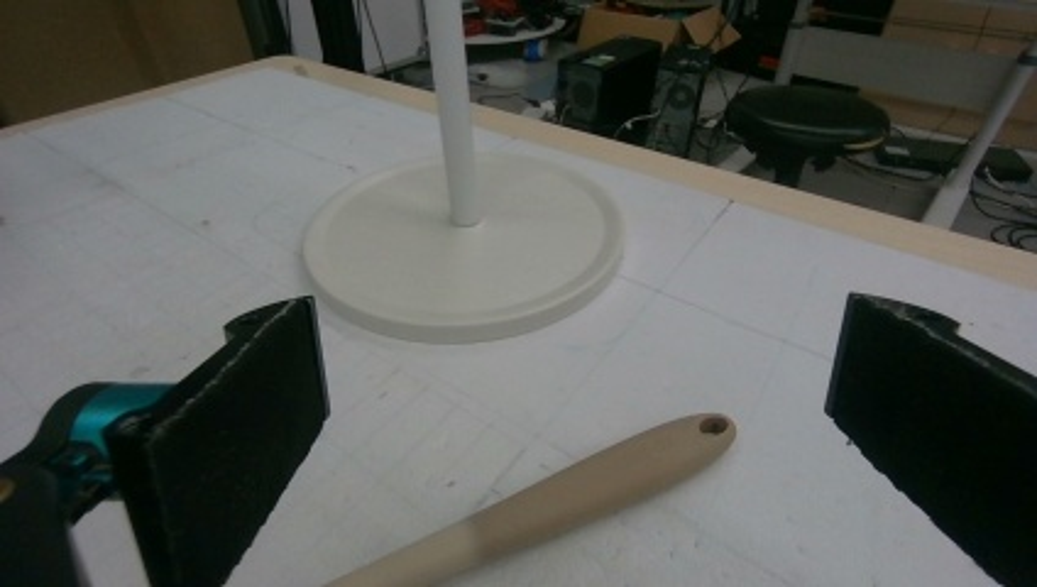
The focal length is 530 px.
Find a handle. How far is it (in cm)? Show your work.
Pixel: (575, 497)
Edges: (524, 490), (546, 541)
Size in pixels = sqrt((546 - 524)^2 + (541 - 490)^2) = 56 px
True size ≈ 1.9 cm
Depth = focal length * true size / size in pixels = 530 * 1.9 / 56 = 18.0 cm
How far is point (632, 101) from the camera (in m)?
1.920
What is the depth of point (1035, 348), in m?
0.270
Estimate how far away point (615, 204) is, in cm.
36.4
